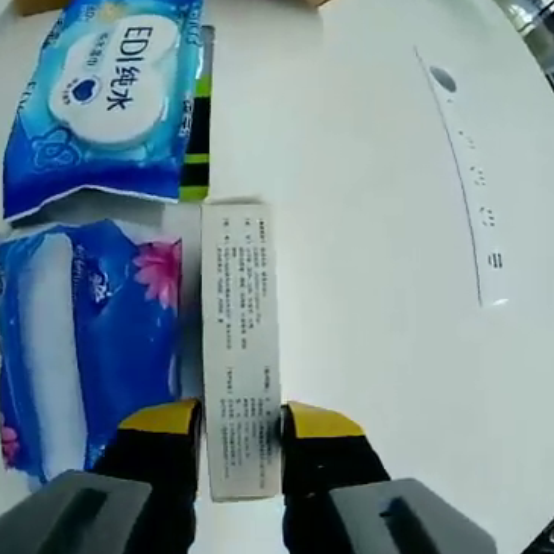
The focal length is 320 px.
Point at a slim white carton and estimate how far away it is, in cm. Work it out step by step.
Pixel: (243, 348)
Endpoints: (202, 351), (278, 349)
Span in pixels = √((278 − 202)² + (351 − 349)²) = 76 px
True span ≈ 2.7 cm
Depth = focal length × true span ÷ span in pixels = 320 × 2.7 ÷ 76 = 11.4 cm
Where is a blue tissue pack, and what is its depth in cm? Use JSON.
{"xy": [82, 340], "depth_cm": 10.5}
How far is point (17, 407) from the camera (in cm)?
9.1
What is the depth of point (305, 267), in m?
0.19
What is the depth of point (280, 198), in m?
0.20
